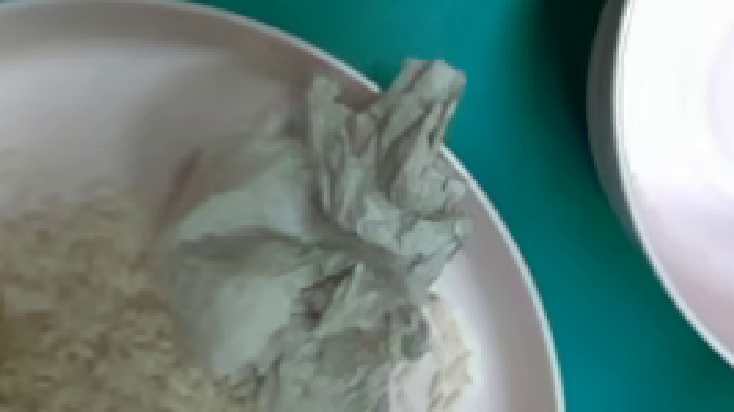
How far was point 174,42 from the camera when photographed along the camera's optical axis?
177mm

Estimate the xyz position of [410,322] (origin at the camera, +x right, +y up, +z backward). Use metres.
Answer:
(0.008, -0.022, -0.168)

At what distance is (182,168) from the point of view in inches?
7.25

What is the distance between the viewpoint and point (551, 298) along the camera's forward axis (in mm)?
202

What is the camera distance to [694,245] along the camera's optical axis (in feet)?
0.647

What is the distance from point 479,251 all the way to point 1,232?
100 millimetres

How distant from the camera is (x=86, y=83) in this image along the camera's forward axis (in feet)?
0.593

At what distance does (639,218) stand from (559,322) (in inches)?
2.18

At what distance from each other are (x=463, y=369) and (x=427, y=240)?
4.1 centimetres

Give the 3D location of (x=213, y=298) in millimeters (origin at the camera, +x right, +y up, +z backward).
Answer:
(-27, -16, -156)

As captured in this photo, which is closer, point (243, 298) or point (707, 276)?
point (243, 298)

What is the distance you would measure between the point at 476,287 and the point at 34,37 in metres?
0.104

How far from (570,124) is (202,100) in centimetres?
7.9

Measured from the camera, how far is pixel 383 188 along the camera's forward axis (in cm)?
16.1

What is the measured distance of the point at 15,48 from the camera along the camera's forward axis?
0.572 feet

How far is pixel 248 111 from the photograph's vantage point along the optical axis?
0.604 ft

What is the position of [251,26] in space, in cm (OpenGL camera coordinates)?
(-2.2, 3.4, -16.8)

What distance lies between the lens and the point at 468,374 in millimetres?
196

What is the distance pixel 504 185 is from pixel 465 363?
0.039m

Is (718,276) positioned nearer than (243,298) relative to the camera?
No
